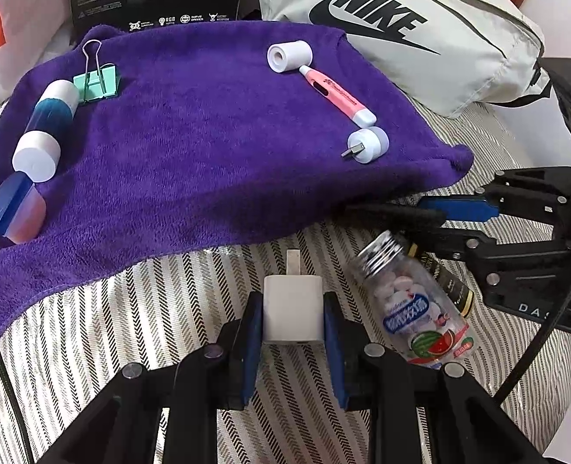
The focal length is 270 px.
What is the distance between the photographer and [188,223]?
106 mm

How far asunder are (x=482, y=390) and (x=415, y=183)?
12.9 cm

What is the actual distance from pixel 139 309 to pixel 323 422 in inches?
4.19

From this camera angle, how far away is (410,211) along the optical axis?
14.4 centimetres

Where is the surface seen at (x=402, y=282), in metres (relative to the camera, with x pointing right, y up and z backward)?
(0.059, -0.026, -0.126)

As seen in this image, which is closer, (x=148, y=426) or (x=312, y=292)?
(x=148, y=426)

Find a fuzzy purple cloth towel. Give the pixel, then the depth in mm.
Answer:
(191, 157), 154 mm

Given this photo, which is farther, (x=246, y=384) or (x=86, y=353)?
(x=86, y=353)

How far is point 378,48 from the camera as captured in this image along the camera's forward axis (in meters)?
0.227

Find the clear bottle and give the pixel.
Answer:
(420,313)

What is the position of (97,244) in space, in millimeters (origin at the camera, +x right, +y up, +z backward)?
(-79, -5, -92)

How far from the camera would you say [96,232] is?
0.090m

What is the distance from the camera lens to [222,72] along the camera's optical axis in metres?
0.200

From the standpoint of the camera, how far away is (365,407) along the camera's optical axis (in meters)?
0.066

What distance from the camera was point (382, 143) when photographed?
16.6 cm

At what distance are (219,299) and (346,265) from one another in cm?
7.2

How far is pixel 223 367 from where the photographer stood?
73 mm

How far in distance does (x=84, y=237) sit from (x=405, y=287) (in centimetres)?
15.1

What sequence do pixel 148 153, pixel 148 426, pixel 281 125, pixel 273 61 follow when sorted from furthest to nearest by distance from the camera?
pixel 273 61 > pixel 281 125 > pixel 148 153 > pixel 148 426
